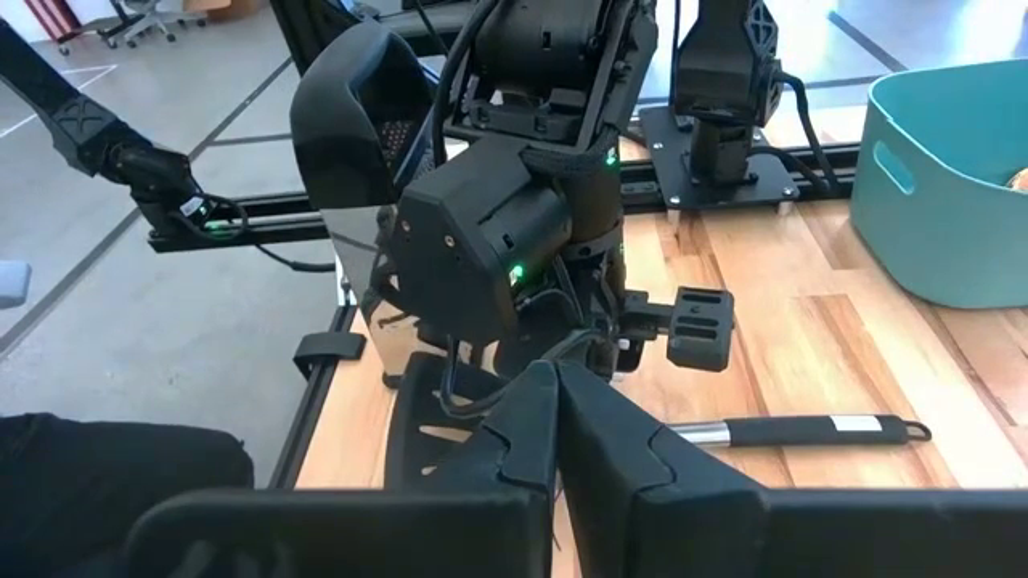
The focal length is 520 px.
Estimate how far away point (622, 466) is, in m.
0.064
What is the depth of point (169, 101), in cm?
336.9
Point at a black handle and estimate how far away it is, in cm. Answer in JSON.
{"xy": [797, 431], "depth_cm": 32.9}
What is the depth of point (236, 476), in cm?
64.8
